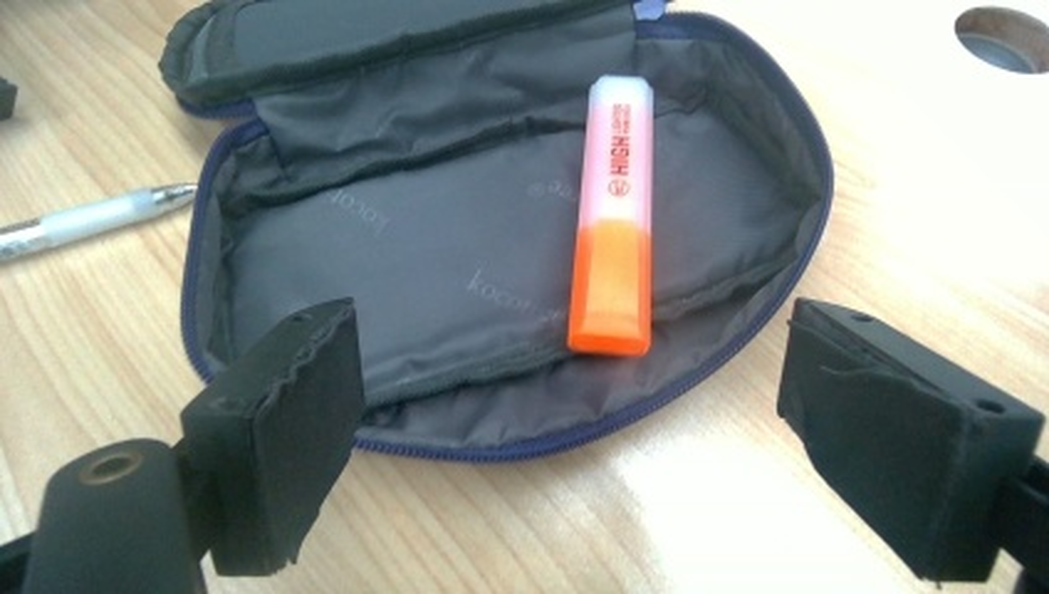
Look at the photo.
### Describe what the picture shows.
An open gripper faces an unzipped dark pencil case with an orange and pink highlighter inside, on a light wooden surface with a pen lying to the left.

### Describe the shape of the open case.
The open case is an elongated shape with a rounded, tapering end on the right.

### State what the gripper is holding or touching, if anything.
Nothing; its jaws are open.

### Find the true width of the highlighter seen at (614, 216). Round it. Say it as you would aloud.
two centimetres

